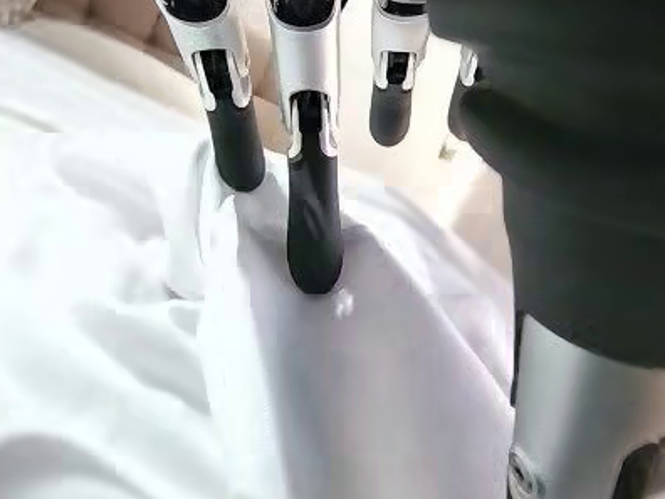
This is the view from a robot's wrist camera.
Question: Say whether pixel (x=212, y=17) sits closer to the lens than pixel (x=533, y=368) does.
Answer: Nope

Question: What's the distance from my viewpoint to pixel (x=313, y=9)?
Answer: About 12.1 cm

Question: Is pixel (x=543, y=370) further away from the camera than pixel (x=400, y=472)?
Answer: Nope

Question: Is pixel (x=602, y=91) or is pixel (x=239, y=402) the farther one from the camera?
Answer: Pixel (x=239, y=402)

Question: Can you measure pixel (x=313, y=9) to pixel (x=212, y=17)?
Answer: About 2.3 cm

